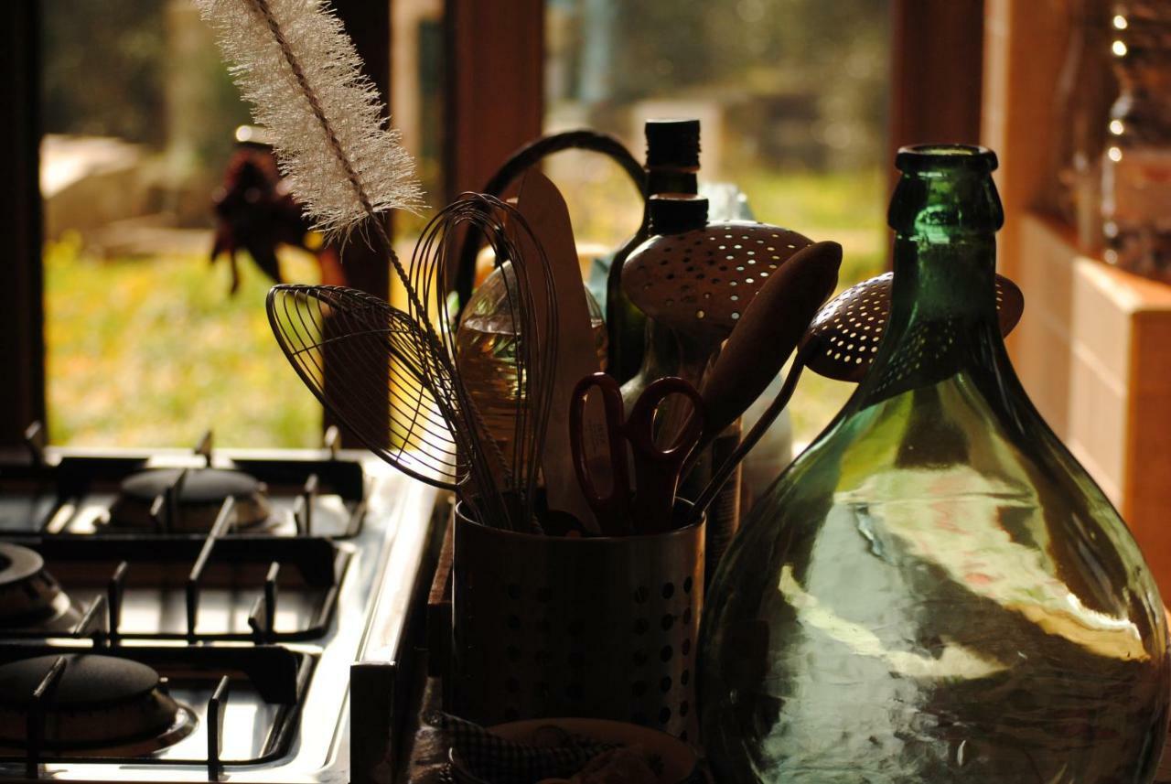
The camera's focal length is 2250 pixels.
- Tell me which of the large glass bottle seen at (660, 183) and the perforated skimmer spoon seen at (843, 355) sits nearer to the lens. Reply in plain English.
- For the large glass bottle seen at (660, 183) versus the perforated skimmer spoon seen at (843, 355), closer to the camera is the perforated skimmer spoon.
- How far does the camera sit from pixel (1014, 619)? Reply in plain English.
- Seen from the camera, pixel (1014, 619) lies at a depth of 38 inches.
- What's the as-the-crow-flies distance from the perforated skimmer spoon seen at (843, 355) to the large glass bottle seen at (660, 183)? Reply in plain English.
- The 3D distance between the perforated skimmer spoon seen at (843, 355) and the large glass bottle seen at (660, 183) comes to 9 inches.
